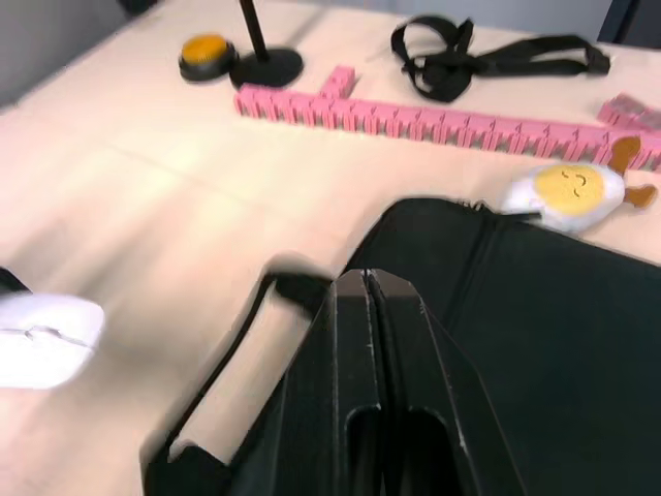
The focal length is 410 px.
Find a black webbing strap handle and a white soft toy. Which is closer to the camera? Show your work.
Black webbing strap handle: at (446, 71), depth ≈ 47.8 cm
White soft toy: at (574, 195), depth ≈ 31.7 cm
Comparison: 31.7 < 47.8
Closer to the camera: white soft toy
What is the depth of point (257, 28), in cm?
49.4
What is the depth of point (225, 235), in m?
0.380
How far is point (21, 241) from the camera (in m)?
0.413
